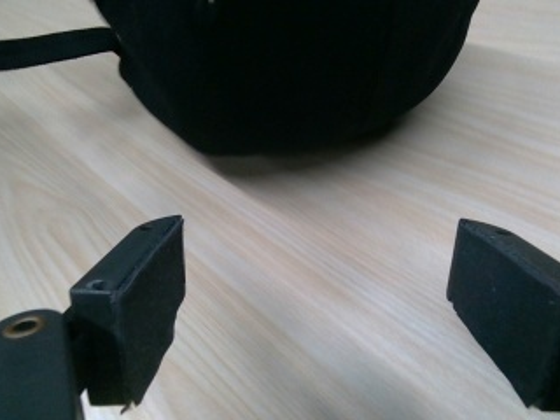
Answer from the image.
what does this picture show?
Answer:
a dark fabric-looking item with a strap sits on a light wood-grain surface, with two black gripper fingers in the foreground.
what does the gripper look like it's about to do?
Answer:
maybe pick up the black item
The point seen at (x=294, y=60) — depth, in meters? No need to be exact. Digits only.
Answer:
0.14
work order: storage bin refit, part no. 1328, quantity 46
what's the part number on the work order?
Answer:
1328
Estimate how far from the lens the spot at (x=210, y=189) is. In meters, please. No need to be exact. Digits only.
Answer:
0.20
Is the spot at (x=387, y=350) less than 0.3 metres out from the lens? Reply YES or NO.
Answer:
YES
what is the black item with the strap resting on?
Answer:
a light wood-grain surface
